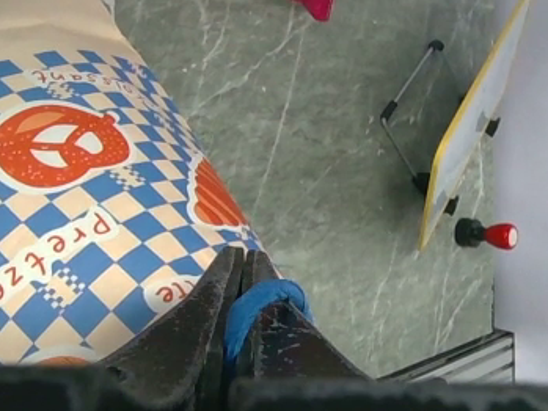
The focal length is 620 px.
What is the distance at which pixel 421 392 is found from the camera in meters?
0.035

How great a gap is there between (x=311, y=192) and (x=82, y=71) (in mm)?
407

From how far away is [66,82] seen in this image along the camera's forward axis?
10.84 inches

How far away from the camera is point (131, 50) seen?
0.340 metres

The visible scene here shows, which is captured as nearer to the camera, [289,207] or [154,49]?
[154,49]

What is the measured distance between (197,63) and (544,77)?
0.569 meters

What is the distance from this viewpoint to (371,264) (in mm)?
741

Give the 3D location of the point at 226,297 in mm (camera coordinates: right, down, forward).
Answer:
(-9, 17, 112)

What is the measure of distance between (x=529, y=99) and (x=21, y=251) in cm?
85.7

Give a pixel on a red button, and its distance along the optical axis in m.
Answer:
(495, 234), 0.813 m

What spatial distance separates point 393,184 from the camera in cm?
75.9

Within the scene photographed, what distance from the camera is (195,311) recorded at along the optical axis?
102 mm

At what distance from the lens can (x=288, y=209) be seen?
0.650m

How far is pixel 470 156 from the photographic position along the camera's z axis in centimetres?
85.4

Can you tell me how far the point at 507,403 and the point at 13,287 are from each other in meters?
0.198

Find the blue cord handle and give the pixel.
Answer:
(244, 312)

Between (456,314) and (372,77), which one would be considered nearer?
(372,77)

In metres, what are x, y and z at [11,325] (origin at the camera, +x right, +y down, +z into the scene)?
(-0.086, 0.039, 0.201)

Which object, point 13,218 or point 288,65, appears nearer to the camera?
point 13,218
